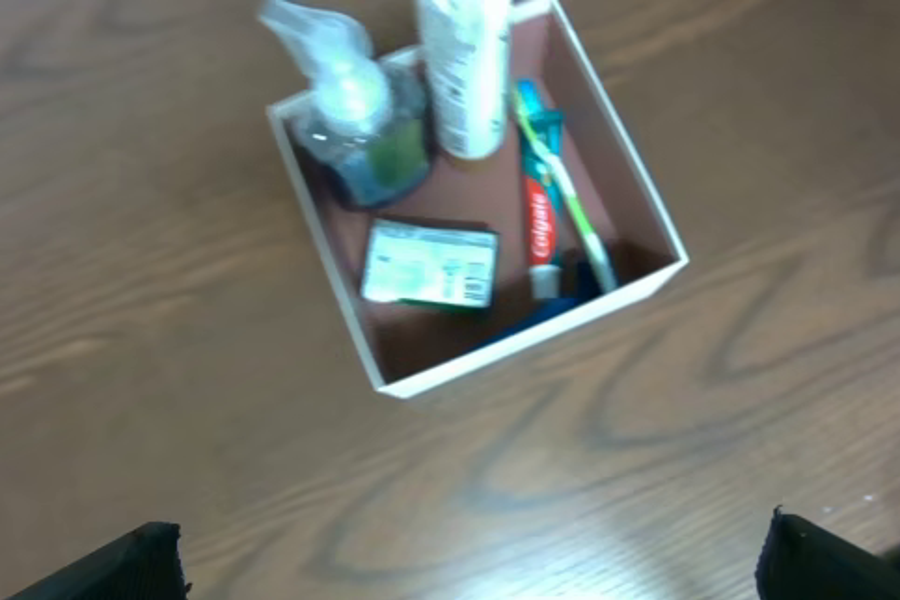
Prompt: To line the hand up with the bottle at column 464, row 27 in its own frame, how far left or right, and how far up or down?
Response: Right 0.003 m / up 0.079 m.

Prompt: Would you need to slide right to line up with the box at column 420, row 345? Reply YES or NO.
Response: NO.

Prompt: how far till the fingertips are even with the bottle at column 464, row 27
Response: 0.255 m.

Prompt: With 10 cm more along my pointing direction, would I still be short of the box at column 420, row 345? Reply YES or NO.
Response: YES.

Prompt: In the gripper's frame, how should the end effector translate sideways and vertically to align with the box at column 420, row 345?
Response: Left 0.028 m / down 0.123 m.

